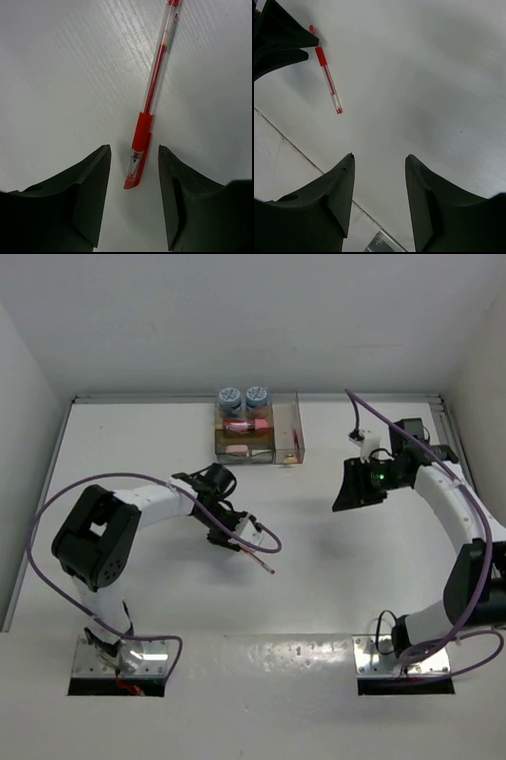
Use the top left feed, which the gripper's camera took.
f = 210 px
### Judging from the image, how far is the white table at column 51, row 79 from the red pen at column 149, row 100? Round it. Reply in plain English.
Roughly 8 cm.

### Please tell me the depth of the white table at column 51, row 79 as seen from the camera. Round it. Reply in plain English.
Its depth is about 17 cm.

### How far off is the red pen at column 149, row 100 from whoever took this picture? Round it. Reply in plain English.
That's 15 cm.

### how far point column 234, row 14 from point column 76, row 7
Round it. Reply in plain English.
~11 cm

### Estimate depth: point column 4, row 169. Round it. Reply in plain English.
Roughly 21 cm from the viewpoint.

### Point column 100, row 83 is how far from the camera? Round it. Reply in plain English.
Somewhere near 16 cm.

